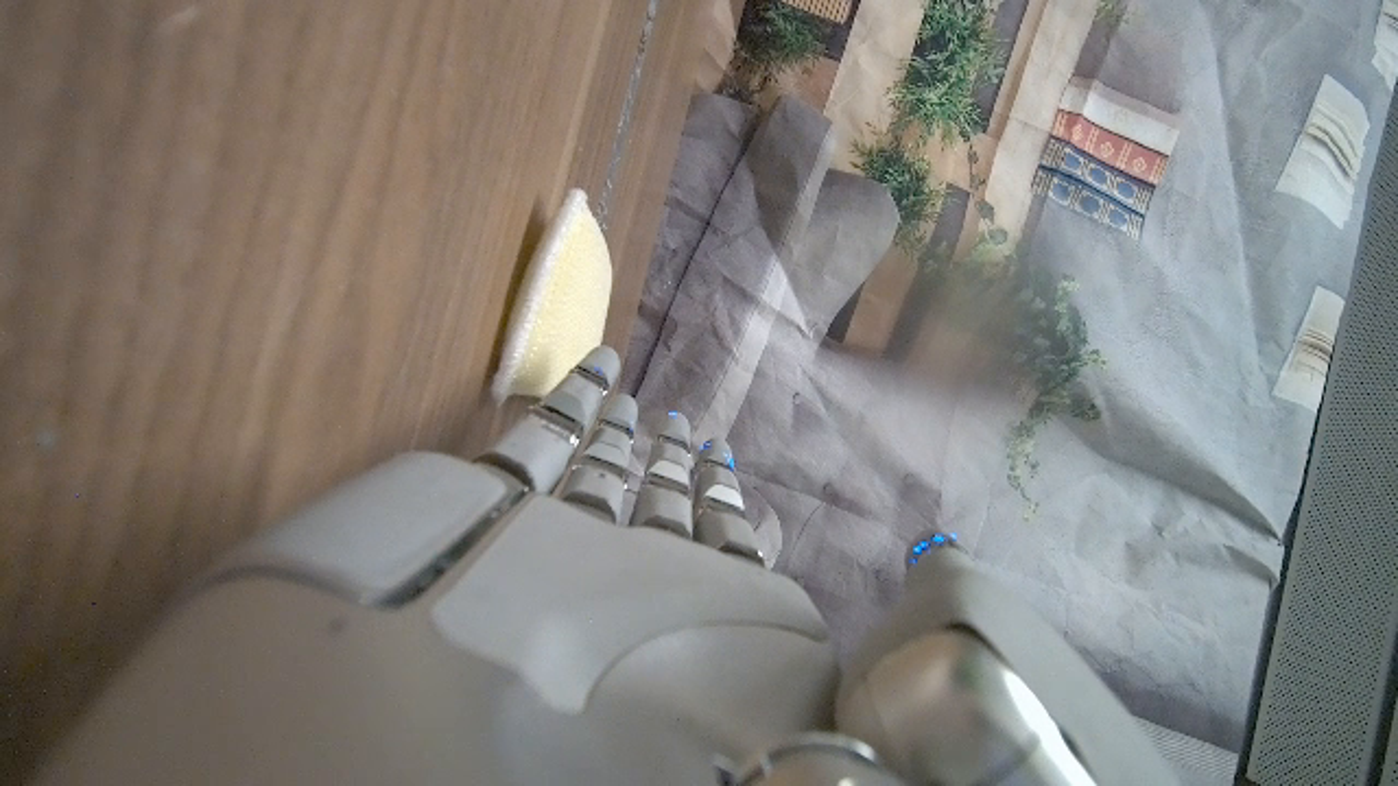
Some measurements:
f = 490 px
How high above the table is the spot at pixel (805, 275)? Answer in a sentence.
Its height is 174 mm.

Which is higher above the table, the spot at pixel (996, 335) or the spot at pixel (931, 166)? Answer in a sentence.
It's the spot at pixel (996, 335).

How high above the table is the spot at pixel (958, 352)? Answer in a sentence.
It's 366 mm up.

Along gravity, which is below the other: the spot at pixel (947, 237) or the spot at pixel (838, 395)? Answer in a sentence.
It's the spot at pixel (838, 395).

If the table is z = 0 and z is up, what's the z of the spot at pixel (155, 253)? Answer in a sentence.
It's 0 mm up.

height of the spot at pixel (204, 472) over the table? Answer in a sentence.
It's 0 mm up.

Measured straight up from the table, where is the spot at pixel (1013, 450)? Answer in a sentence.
It's 469 mm up.

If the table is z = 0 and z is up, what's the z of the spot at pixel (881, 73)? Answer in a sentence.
It's 198 mm up.

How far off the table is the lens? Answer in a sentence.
The camera is at 74 mm.

